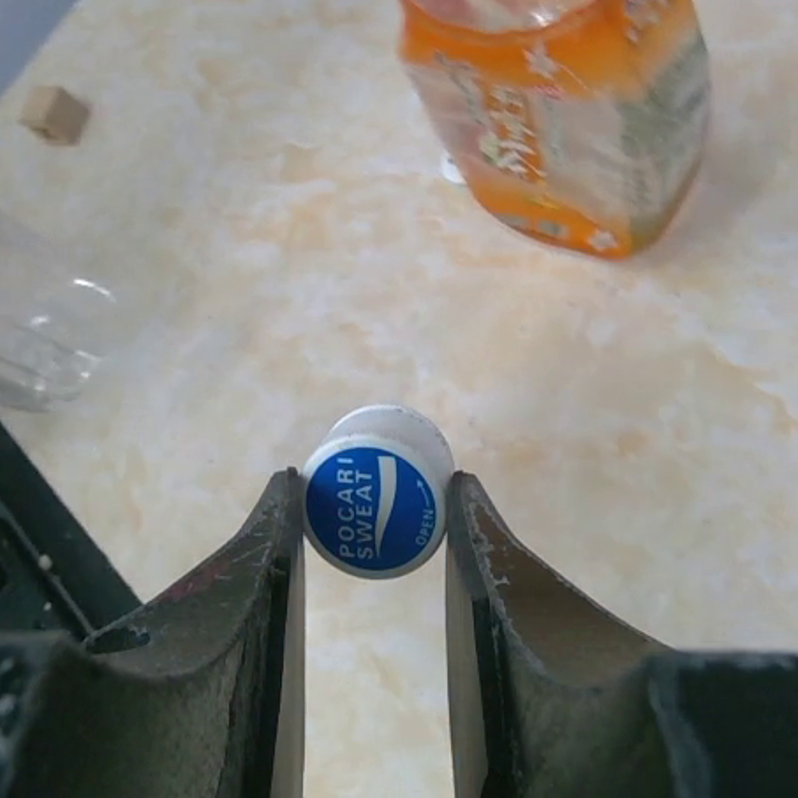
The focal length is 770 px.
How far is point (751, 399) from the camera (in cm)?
31.2
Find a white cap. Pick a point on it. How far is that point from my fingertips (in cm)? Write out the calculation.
Where the fingertips would meet: pixel (385, 485), depth ≈ 14.9 cm
White cap: pixel (376, 472), depth ≈ 13.5 cm
Ahead = object depth - fingertip depth = 13.5 - 14.9 = -1.4 cm
Right of the fingertips ≈ -0.1 cm
Down from the fingertips ≈ -0.4 cm
Total distance = √(ahead² + right² + down²) = √((-1.4)² + (-0.1)² + (-0.4)²) = 1.5 cm
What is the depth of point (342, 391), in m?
0.392
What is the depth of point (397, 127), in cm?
44.0
